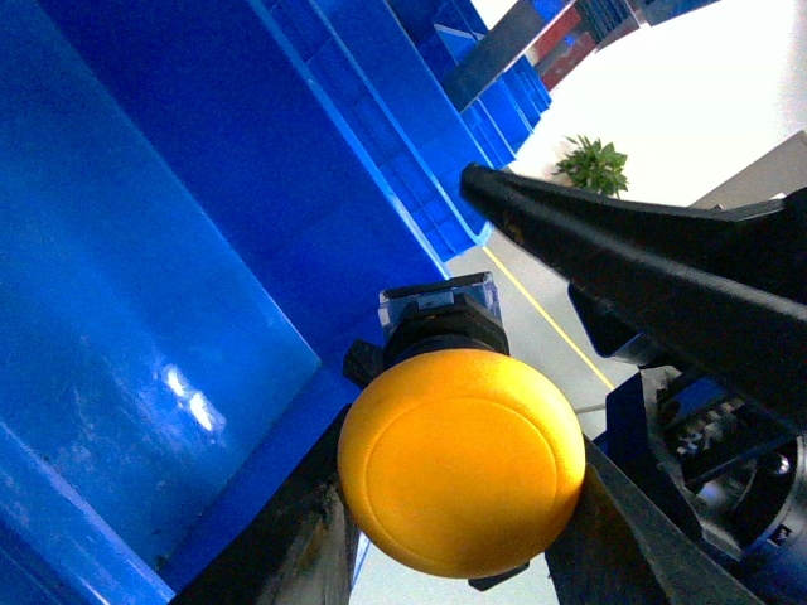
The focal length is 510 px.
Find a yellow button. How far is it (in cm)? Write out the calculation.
Position in the image: (460, 460)
Endpoints: (461, 349), (461, 577)
Size in the image = 577 - 349 = 228 px
Real size: about 3.5 cm
Depth = focal length * real size / size in the image = 510 * 3.5 / 228 = 7.8 cm
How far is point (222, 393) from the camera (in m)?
0.40
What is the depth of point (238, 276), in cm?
45.2
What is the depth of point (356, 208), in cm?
41.2
